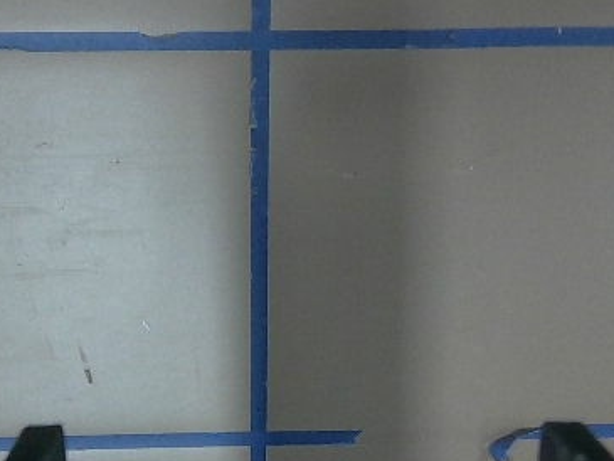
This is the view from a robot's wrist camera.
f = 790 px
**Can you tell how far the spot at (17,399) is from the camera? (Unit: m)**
I'd estimate 0.455 meters.

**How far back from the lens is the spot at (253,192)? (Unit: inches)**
17.2 inches or so.

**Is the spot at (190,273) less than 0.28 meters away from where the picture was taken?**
nope

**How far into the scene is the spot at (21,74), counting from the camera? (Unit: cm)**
Estimated at 40.5 centimeters.

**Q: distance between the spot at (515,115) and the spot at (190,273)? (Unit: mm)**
Somewhere around 199 millimeters.

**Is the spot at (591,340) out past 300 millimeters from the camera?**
yep

